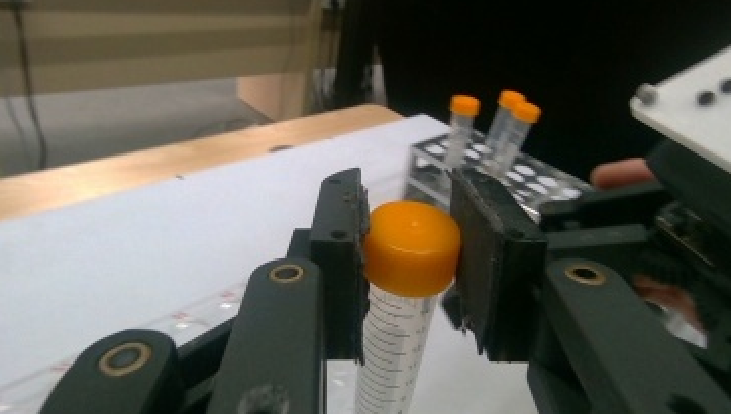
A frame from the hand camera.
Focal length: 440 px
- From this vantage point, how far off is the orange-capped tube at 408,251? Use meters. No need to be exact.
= 0.09
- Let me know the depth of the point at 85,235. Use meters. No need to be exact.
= 0.34
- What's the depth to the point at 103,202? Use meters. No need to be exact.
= 0.37
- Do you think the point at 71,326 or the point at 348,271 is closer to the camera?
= point at 348,271
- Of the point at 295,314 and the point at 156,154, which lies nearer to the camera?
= point at 295,314
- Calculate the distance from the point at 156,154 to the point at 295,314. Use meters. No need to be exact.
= 0.49
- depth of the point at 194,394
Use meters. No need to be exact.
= 0.06
